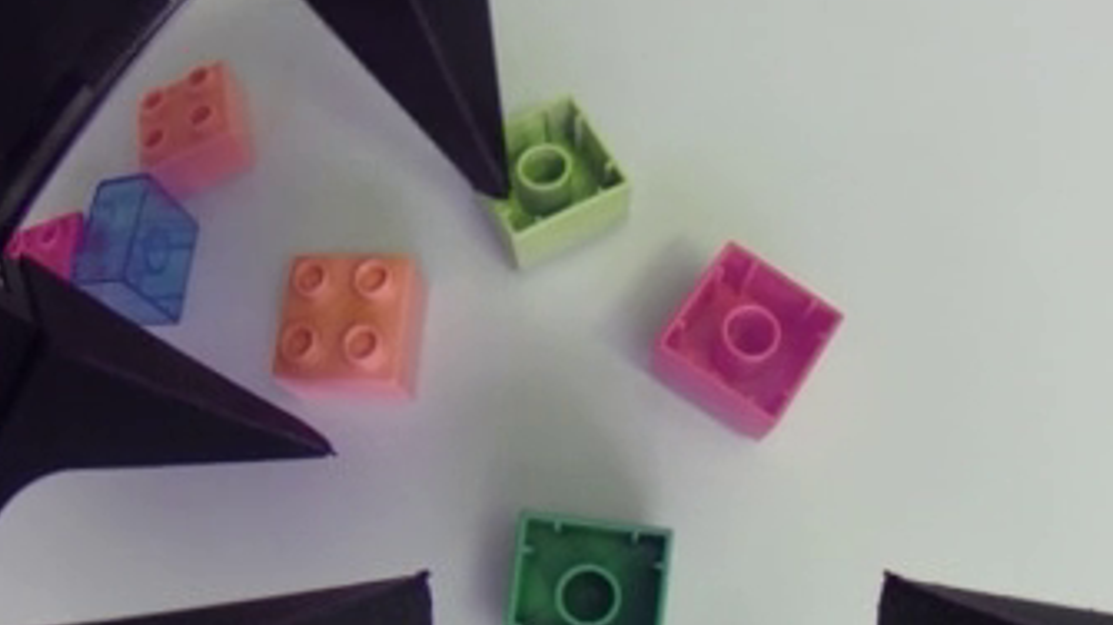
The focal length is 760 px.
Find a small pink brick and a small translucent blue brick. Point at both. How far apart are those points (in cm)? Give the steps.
Small pink brick: pixel (749, 334), depth ≈ 17.2 cm
Small translucent blue brick: pixel (144, 234), depth ≈ 15.9 cm
Difference in the image plane ≈ 15.7 cm
Depth difference = 17.2 − 15.9 = 1.3 cm
Total distance = √(difference in the image plane² + depth difference²) = √(15.7² + 1.3²) = 15.8 cm
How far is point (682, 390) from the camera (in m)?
0.179
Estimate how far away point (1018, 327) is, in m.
0.195
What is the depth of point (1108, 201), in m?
0.211
